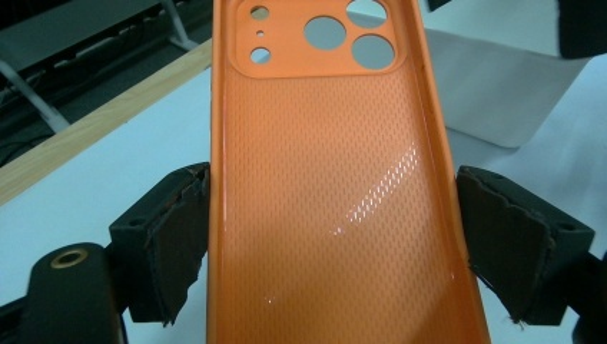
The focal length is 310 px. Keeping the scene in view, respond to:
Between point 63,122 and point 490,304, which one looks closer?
point 490,304

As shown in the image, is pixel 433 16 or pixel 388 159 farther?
pixel 433 16

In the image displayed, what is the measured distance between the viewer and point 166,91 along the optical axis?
1.407 ft

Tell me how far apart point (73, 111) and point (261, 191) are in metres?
1.78

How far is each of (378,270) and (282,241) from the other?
2.8 cm

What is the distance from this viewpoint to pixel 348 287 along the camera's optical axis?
85mm

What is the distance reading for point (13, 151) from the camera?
4.377ft

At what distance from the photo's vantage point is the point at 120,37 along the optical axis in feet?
6.16

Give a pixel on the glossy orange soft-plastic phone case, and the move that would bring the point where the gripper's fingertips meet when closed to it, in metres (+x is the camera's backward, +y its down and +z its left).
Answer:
(329,178), offset (0.018, -0.006, 0.002)

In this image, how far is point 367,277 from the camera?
0.283 feet

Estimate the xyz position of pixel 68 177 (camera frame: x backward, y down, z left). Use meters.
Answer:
(-0.317, 0.004, 0.242)

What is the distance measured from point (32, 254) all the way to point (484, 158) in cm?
40.0

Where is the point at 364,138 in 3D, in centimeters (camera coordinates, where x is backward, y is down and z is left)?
(-9.9, -1.1, -1.9)

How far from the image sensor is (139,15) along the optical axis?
180.2cm

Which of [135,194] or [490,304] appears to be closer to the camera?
[490,304]

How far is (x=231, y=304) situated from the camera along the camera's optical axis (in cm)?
8.2

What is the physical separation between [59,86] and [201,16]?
900 millimetres

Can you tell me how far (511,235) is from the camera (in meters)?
0.07
